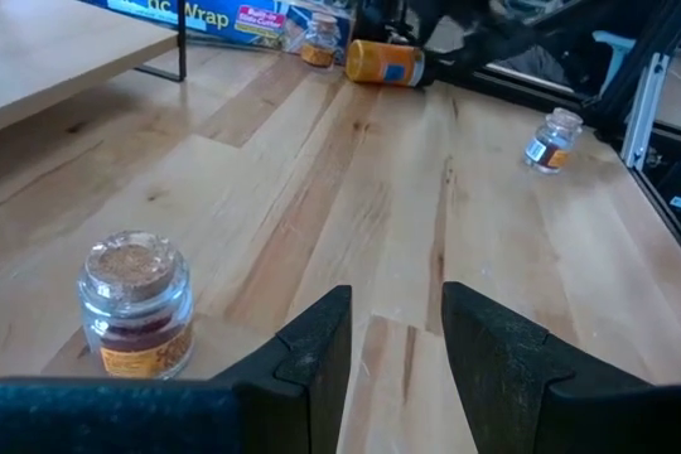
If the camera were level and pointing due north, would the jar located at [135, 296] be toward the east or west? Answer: west
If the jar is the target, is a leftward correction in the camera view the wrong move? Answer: no
